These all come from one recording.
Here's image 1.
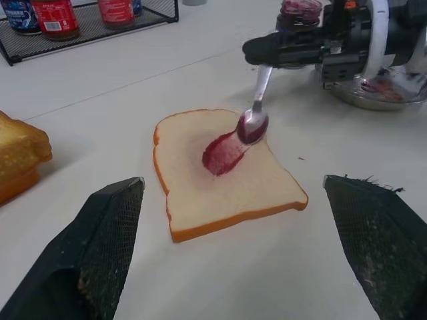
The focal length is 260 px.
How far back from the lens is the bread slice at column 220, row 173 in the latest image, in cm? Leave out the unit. 22
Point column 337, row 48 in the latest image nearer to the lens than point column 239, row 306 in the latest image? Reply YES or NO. NO
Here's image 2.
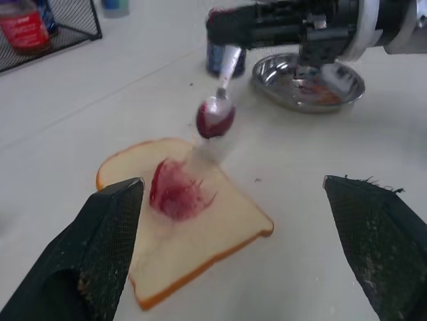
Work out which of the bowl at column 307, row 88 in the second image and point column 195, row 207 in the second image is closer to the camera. point column 195, row 207 in the second image
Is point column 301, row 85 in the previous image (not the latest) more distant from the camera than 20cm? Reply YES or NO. YES
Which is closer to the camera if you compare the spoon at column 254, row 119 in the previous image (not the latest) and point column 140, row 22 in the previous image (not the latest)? spoon at column 254, row 119 in the previous image (not the latest)
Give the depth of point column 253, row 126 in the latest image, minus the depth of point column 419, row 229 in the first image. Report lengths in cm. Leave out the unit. 24
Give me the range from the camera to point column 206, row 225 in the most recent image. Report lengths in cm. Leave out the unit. 20
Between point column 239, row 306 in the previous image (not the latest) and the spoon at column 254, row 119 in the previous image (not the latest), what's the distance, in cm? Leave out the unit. 16
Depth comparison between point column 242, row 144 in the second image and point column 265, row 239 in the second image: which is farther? point column 242, row 144 in the second image
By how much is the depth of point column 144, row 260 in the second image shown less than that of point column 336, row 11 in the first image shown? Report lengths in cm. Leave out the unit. 3
